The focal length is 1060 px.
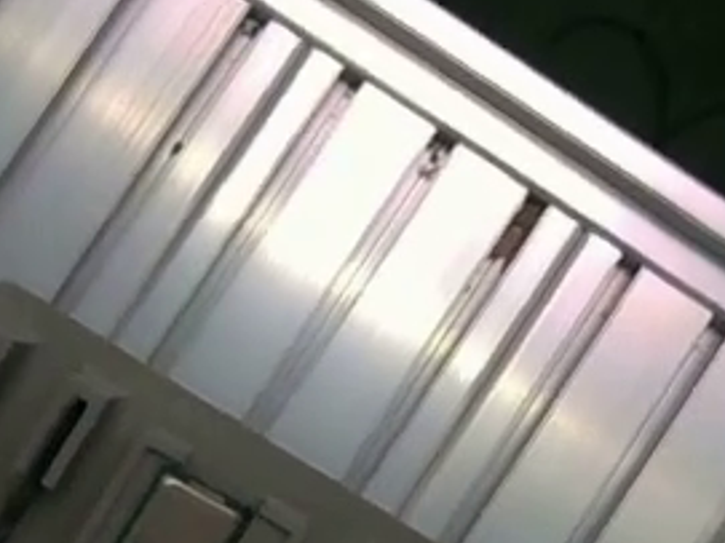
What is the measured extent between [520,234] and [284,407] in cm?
10.6

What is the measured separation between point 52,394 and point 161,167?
9.0 cm

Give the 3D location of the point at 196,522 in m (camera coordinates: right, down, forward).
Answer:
(-0.056, 0.084, 0.347)

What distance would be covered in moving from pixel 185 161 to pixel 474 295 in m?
0.113

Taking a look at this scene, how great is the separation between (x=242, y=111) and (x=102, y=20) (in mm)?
59

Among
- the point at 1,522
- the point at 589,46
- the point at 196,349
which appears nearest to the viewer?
the point at 1,522

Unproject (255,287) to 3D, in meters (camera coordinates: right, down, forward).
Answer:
(-0.038, 0.006, 0.375)

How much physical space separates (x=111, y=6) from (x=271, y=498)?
0.183 metres

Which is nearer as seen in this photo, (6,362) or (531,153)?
(6,362)

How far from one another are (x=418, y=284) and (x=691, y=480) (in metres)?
0.121

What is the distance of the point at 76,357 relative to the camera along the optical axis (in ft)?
1.176

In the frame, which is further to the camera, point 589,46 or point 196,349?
point 589,46

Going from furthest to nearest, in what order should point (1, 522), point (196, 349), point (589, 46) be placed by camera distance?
1. point (589, 46)
2. point (196, 349)
3. point (1, 522)

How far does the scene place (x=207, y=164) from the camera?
379 mm

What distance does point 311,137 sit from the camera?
0.385 meters

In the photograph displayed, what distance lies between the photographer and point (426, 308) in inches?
14.97

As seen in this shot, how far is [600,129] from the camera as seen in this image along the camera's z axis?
1.288 ft

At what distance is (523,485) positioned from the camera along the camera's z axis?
1.232 ft

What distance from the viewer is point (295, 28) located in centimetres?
38.8

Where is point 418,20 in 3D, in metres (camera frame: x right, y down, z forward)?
(0.020, -0.090, 0.391)

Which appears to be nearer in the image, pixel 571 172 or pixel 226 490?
pixel 226 490

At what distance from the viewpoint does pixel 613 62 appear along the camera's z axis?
1.250m

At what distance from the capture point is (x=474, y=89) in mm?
398
